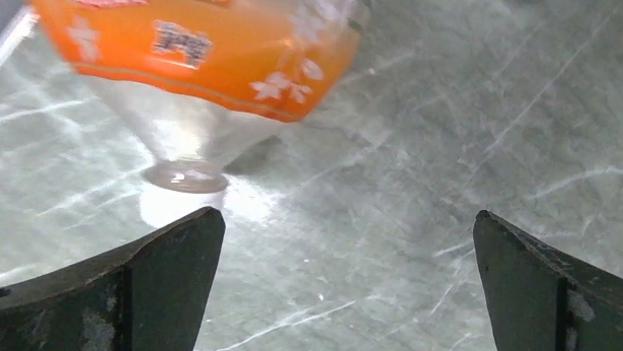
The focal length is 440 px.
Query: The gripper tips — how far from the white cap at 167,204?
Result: 68mm.
